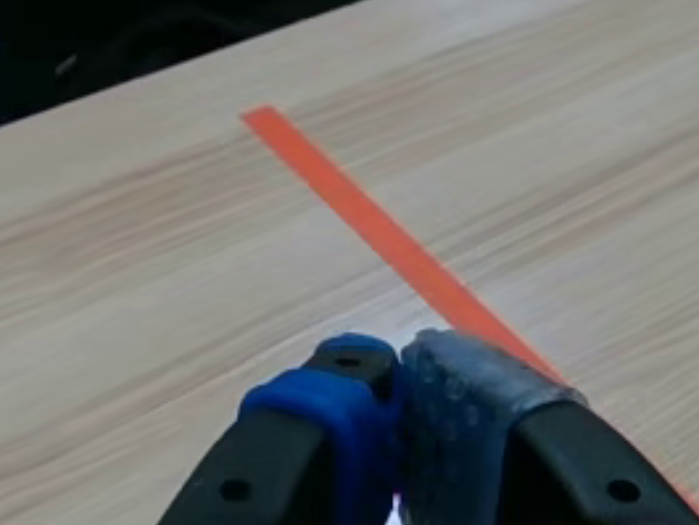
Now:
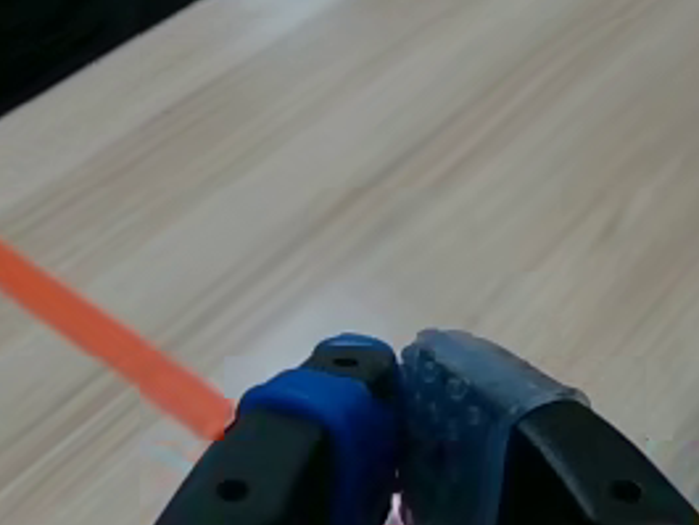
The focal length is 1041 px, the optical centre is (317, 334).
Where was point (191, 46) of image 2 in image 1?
out of view
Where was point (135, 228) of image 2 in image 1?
[419, 145]
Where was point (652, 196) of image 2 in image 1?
out of view
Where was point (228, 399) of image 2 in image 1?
[491, 312]
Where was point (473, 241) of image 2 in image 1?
out of view
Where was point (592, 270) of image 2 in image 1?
out of view
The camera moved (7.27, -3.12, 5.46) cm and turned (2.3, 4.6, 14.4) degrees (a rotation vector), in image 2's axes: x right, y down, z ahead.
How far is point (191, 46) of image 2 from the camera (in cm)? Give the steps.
Same point in image 1: out of view, so can't triangulate
Estimated depth ≈ 60.9 cm
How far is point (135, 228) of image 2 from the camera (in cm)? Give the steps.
Same point in image 1: (419, 145)
Lens distortion: small
With the camera's turn undone = (419, 145) rotated by (-2.3, -4.6, -14.4) degrees = (291, 179)
Disparity in x = 291 - 135 = 156 px
Pixels from centre = 291 - 317 = -26 px
Depth = (focal length · move right - pixels from centre · move ahead) / disparity = (1041 · 7.27 - (-26) · 5.46) / 156 = (7568.07 - (-141.96)) / 156 = 7710.03 / 156 = 49.4 cm
